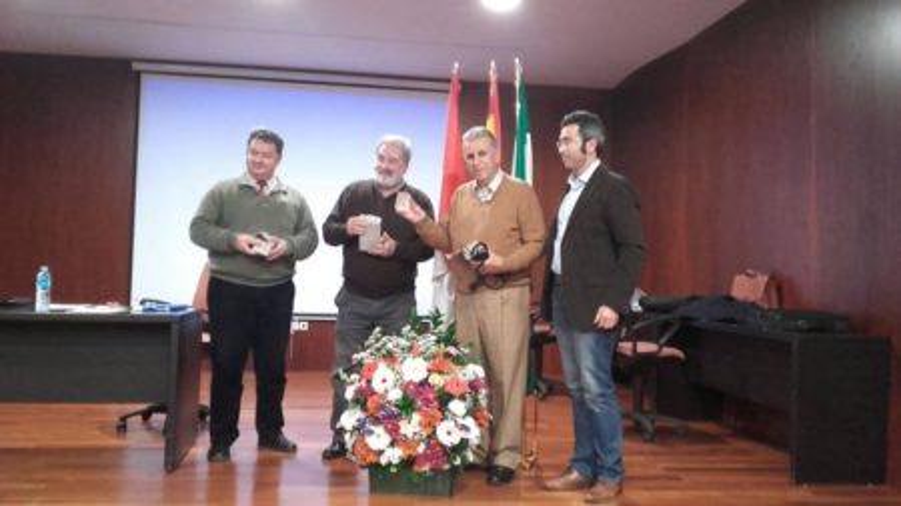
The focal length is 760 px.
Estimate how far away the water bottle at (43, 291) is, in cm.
321.5
